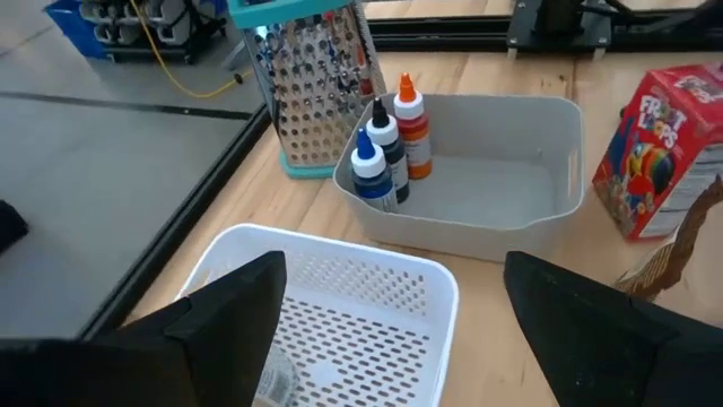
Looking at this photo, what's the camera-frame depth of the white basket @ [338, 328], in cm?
31.4 centimeters
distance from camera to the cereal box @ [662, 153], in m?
0.262 meters
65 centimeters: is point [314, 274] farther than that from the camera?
No
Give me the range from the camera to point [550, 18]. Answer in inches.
18.9 inches
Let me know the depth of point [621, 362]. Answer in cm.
6.4 centimeters
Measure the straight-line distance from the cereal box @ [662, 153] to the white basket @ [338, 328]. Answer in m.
0.283 meters
